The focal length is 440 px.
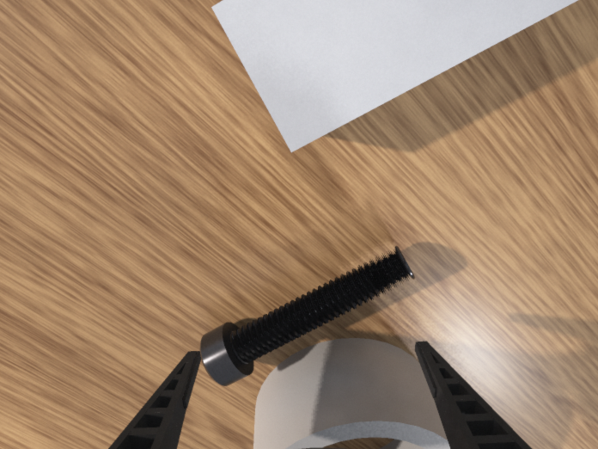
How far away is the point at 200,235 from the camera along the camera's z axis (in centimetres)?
18.1

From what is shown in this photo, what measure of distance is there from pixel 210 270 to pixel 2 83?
0.101 metres

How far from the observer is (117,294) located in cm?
19.1

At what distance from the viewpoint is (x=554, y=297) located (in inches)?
8.07

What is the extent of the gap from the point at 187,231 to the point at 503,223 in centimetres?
13.4

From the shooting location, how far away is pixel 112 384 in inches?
8.37

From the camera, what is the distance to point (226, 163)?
0.169 m

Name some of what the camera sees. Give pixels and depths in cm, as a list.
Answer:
- bolt [296, 318]: 18.0 cm

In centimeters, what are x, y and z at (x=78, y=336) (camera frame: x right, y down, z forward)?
(-10.1, 5.1, 19.9)

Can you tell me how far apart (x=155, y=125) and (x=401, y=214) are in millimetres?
104

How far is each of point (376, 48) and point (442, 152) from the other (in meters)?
0.062

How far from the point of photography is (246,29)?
12.1 cm

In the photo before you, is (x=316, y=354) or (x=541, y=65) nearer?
(x=541, y=65)

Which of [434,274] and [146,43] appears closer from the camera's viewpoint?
[146,43]

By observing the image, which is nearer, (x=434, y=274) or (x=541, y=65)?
(x=541, y=65)

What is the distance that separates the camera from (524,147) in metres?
0.173

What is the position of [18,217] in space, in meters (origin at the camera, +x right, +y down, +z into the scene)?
(-0.111, -0.003, 0.174)

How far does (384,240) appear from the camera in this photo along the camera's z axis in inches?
7.37
